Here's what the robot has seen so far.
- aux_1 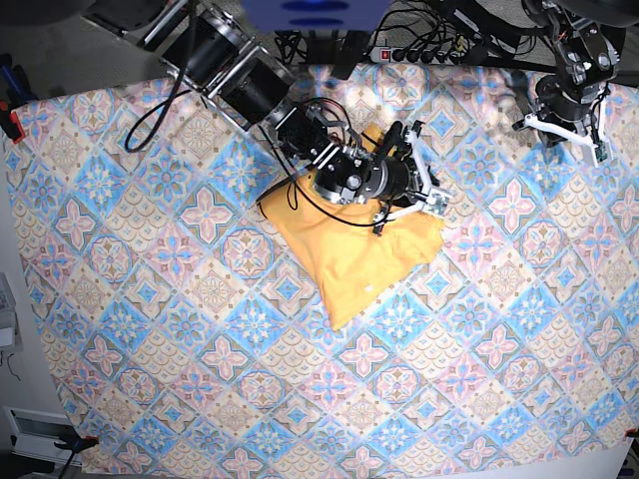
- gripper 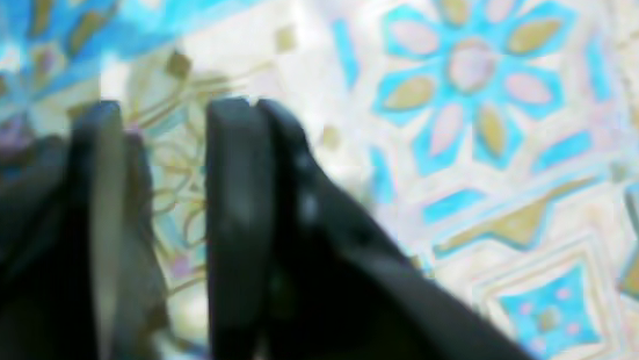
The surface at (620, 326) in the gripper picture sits 23.8 centimeters from the camera.
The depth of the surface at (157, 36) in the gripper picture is 18.8 centimeters.
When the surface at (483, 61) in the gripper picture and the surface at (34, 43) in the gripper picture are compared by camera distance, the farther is the surface at (483, 61) in the gripper picture.
